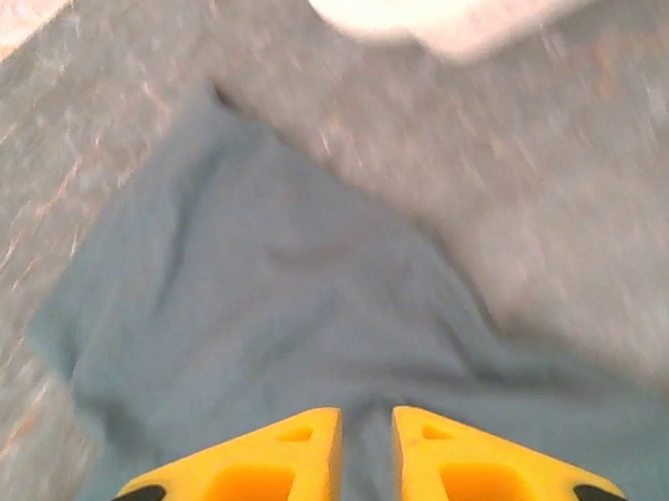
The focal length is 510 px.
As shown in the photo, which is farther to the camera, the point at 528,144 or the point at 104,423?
the point at 104,423

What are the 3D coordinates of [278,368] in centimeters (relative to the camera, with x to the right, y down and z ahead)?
(-2.9, 6.2, 27.2)

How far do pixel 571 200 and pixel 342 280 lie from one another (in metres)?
0.118

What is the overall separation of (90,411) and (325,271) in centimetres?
16.9

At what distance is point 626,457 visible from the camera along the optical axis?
8.16 inches

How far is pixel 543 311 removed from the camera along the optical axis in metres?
0.227

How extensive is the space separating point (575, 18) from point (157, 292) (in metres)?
0.269

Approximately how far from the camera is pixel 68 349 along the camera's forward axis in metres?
0.326

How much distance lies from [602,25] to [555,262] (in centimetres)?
11.7

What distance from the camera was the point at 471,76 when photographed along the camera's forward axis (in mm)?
254

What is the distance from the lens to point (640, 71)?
0.225 meters

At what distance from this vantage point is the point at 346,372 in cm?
25.8

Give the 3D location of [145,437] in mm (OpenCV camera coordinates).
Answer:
(-106, 105, 296)

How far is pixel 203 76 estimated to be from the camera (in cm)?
31.8

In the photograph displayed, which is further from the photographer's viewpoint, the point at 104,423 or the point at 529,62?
the point at 104,423

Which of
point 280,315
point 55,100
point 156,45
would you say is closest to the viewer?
point 280,315

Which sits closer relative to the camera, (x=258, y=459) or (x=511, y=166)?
(x=258, y=459)

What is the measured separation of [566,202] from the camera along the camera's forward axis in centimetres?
23.0

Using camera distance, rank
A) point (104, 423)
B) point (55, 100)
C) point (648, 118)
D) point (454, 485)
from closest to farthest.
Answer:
1. point (454, 485)
2. point (648, 118)
3. point (104, 423)
4. point (55, 100)

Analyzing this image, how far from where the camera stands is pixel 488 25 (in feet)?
0.769

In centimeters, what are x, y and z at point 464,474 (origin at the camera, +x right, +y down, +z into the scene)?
(1.8, 3.1, 7.1)

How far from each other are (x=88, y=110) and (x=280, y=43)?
145 millimetres

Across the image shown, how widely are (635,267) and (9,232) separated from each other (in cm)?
38.1
